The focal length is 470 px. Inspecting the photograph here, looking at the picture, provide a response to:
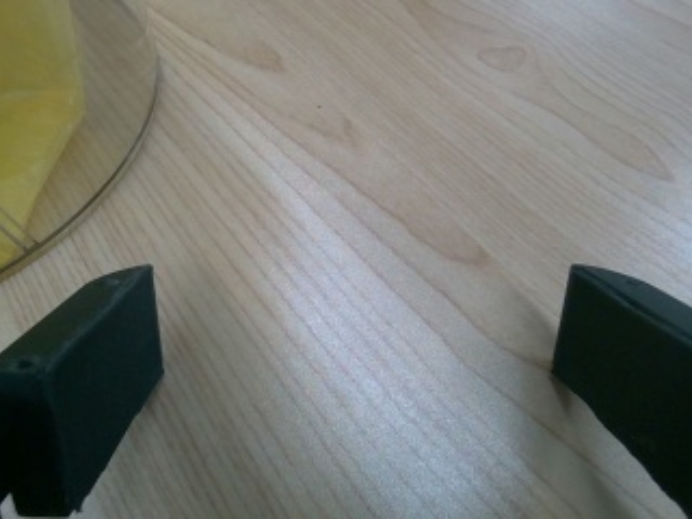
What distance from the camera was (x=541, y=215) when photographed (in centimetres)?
12.0

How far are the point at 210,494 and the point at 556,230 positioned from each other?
0.321 feet

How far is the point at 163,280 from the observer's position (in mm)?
107

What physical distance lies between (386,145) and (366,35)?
4.7cm

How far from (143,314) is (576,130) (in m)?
0.122

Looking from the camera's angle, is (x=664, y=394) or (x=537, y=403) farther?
(x=537, y=403)

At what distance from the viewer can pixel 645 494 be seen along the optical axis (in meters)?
0.091

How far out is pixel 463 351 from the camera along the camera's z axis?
102 millimetres

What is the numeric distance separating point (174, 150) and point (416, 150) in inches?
2.59

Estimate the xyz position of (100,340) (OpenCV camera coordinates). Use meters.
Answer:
(-0.035, 0.012, 0.066)

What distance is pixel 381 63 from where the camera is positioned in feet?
0.474

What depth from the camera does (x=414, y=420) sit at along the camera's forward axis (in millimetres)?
95

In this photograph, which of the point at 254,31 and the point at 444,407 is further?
the point at 254,31

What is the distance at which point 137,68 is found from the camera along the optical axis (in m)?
0.138

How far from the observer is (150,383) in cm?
9.0

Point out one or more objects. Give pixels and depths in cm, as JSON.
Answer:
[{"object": "container", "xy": [104, 139], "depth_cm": 12.3}]

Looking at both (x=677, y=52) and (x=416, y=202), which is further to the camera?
(x=677, y=52)

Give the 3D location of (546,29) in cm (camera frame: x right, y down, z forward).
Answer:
(6.5, -7.5, 15.6)
